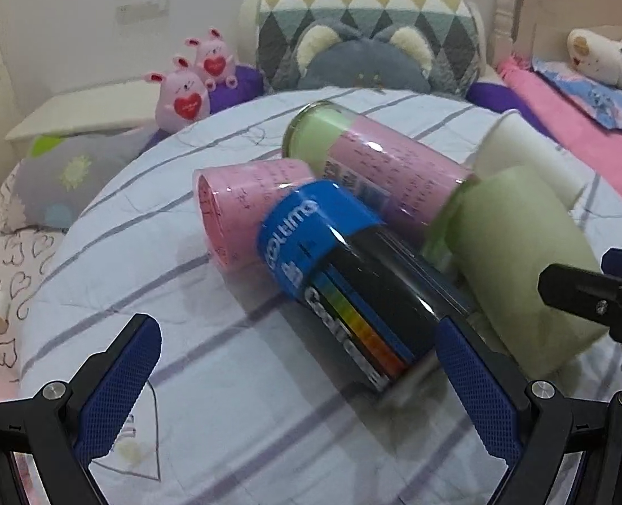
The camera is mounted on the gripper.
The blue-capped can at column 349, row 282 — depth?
Around 0.145 m.
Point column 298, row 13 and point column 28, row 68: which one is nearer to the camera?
Point column 298, row 13.
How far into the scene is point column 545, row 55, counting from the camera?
Around 0.858 m.
